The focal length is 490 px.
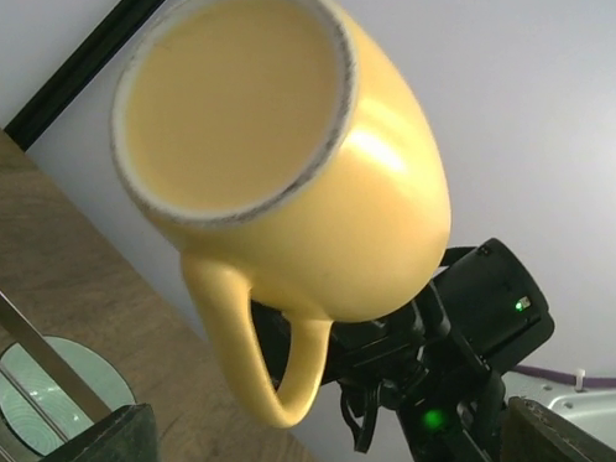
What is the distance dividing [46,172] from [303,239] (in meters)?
0.752

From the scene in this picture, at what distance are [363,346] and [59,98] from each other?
2.197ft

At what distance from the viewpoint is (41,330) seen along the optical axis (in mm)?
454

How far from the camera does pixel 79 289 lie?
0.546m

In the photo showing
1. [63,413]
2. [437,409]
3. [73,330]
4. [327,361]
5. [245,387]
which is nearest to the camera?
[245,387]

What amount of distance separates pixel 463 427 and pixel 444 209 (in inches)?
7.62

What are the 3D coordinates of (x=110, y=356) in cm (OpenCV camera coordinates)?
(-20.4, 12.9, 50.1)

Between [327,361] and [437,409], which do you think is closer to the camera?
[327,361]

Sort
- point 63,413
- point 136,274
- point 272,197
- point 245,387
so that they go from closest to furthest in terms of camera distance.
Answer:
point 272,197, point 245,387, point 63,413, point 136,274

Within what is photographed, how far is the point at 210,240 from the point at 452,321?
0.213m

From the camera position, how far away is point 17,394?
306 millimetres

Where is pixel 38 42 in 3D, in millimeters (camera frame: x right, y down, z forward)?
(-338, -236, 630)

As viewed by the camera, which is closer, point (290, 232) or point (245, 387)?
point (290, 232)

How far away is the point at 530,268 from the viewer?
0.671 metres

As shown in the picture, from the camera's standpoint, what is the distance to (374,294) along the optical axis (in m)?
0.132

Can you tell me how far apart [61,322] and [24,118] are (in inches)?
14.75

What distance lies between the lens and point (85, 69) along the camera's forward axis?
69.9 cm

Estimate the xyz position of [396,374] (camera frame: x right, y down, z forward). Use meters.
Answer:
(0.048, 0.078, 0.258)

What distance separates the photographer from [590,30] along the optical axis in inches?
24.84

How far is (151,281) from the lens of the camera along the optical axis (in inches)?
28.92

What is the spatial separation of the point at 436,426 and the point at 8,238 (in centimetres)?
46.8

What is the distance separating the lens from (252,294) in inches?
4.71

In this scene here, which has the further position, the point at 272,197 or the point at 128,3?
the point at 128,3
